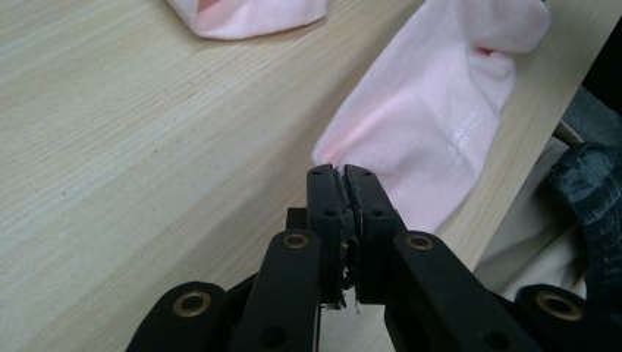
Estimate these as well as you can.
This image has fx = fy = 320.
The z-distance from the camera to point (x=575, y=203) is 175 millimeters.
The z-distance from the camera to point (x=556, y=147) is 199 millimeters.
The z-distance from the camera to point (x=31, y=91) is 124 millimeters.
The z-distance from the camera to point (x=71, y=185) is 116 millimeters.
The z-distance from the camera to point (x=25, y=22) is 133 millimeters.
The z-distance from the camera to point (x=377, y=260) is 77 millimeters.
